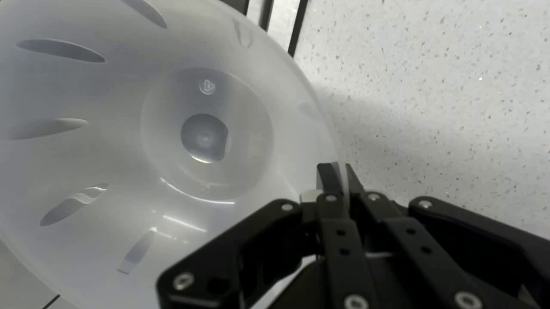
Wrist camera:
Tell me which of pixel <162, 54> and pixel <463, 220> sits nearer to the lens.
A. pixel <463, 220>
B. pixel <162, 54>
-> A. pixel <463, 220>
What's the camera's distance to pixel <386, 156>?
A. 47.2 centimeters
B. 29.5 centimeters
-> B. 29.5 centimeters
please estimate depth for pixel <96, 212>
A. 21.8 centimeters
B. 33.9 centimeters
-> A. 21.8 centimeters
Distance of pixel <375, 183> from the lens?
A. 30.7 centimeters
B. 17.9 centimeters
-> A. 30.7 centimeters
